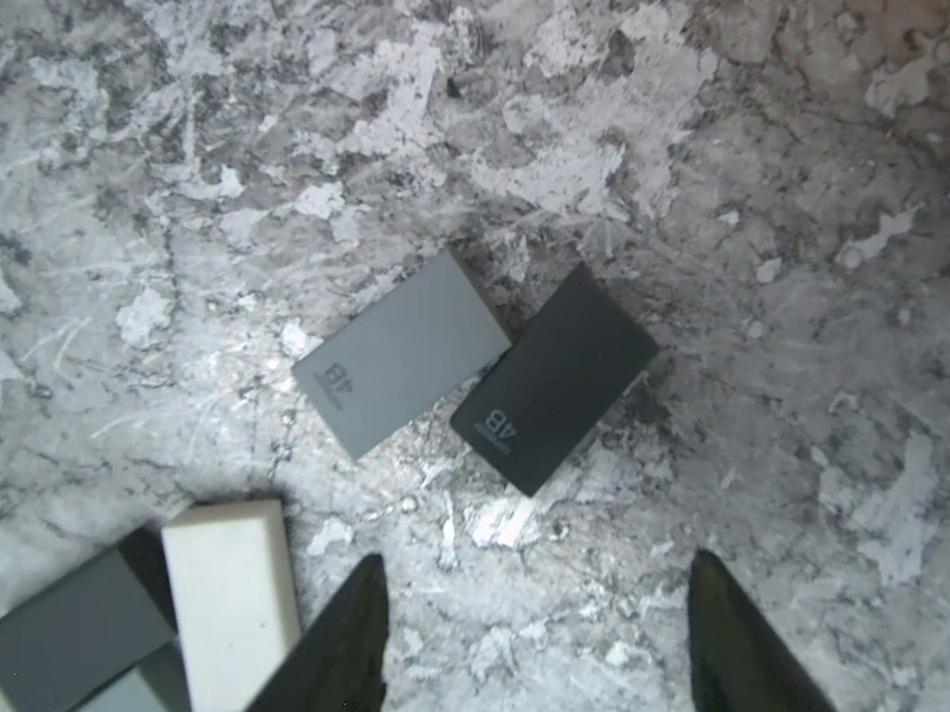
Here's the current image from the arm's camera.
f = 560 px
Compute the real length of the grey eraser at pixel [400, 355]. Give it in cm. 4 cm
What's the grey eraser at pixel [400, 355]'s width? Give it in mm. 25 mm
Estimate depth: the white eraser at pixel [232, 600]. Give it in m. 0.13 m
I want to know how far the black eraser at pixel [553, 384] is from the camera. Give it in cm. 13 cm
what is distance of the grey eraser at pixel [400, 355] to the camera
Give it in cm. 13 cm
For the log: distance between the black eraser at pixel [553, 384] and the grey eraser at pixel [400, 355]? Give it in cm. 3 cm
